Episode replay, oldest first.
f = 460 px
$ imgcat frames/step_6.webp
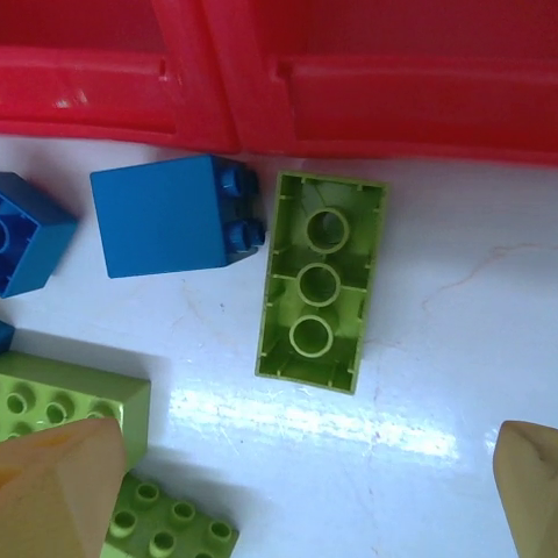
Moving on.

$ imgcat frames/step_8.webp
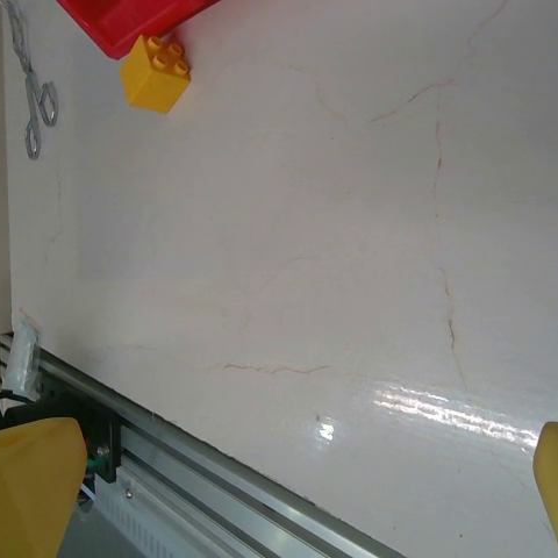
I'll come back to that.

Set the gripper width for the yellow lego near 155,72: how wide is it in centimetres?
Approx. 5.0 centimetres.
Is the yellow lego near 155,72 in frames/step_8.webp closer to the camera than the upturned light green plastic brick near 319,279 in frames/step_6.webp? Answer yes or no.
No.
